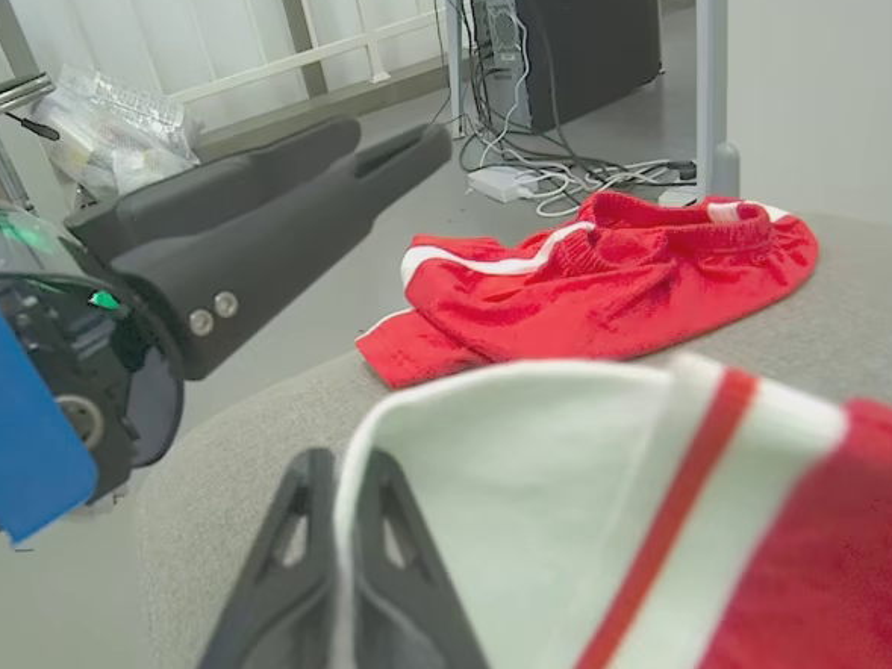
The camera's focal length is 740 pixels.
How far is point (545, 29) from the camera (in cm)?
182.7
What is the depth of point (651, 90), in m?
2.092
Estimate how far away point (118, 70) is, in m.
2.730
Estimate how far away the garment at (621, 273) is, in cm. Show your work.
Actual span ≈ 23.1 cm
Opposite edges: (408, 302), (817, 248)
Span in the image = sqrt((817 - 408)^2 + (302 - 248)^2) = 413 px
Distance from the camera = focal length * actual span / span in the image = 740 * 23.1 / 413 = 41.4 cm
